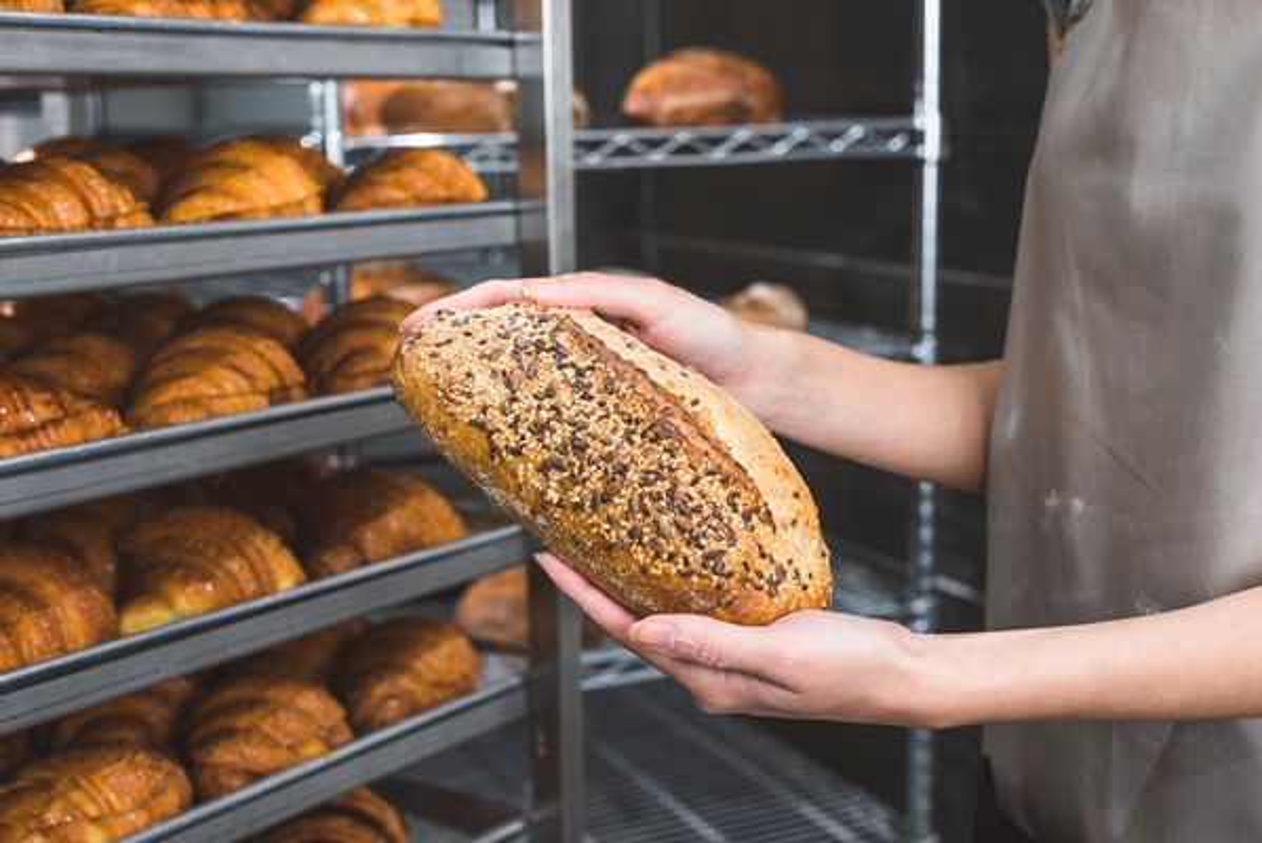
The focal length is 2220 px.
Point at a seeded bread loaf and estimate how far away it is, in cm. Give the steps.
Position in the image: (618, 462)
Edge pixels: (416, 331), (829, 597)
Size in pixels = sqrt((829 - 416)^2 + (597 - 331)^2) = 491 px
Physical size ≈ 27.9 cm
Distance from the camera = focal length * physical size / size in pixels = 2220 * 27.9 / 491 = 126.1 cm
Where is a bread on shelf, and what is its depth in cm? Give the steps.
Position in the image: (196, 565)
Edge pixels: (119, 580), (287, 549)
Size in pixels = sqrt((287 - 119)^2 + (580 - 549)^2) = 171 px
Physical size ≈ 11.2 cm
Distance from the camera = focal length * physical size / size in pixels = 2220 * 11.2 / 171 = 145.4 cm
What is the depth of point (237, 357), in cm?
147.1
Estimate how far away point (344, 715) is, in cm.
151.4
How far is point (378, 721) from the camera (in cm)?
152.8
